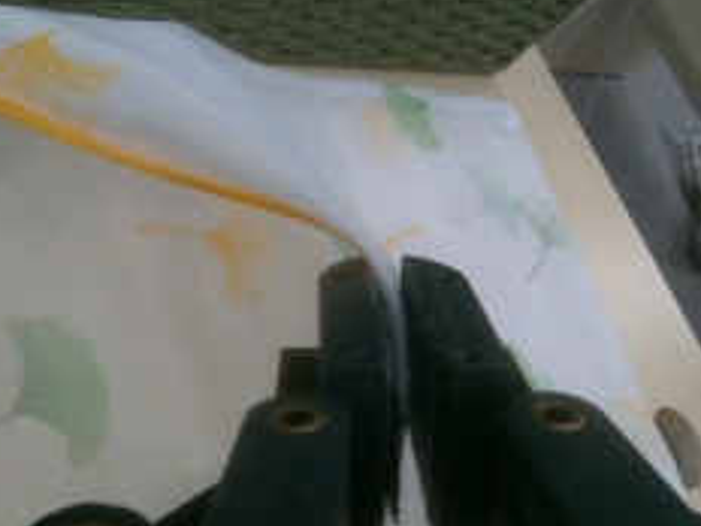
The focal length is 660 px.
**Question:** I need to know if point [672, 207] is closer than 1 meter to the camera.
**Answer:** No.

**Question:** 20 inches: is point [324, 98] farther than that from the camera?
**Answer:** No.

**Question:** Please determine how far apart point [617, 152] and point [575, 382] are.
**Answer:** Roughly 2073 millimeters.

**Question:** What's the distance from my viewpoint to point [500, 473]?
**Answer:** Roughly 73 millimeters.

